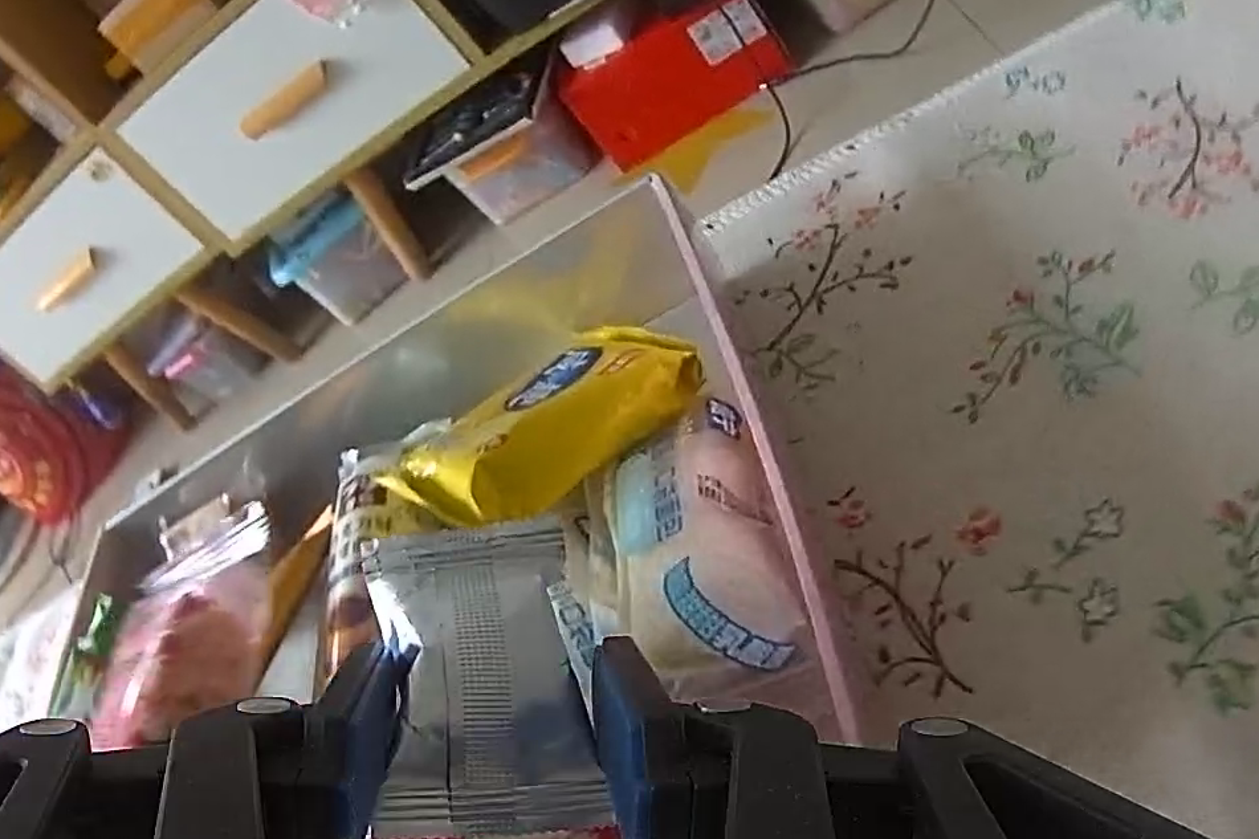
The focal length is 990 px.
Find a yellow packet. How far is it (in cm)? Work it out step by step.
Position in the image: (536, 439)
Edges: (429, 510), (686, 343)
Apparent span = √((686 − 429)² + (510 − 343)²) = 306 px
Actual span ≈ 7.9 cm
Depth = focal length × actual span ÷ apparent span = 990 × 7.9 ÷ 306 = 25.6 cm
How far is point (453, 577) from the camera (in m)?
0.142
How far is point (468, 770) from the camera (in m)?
0.121
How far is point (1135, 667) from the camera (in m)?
0.152
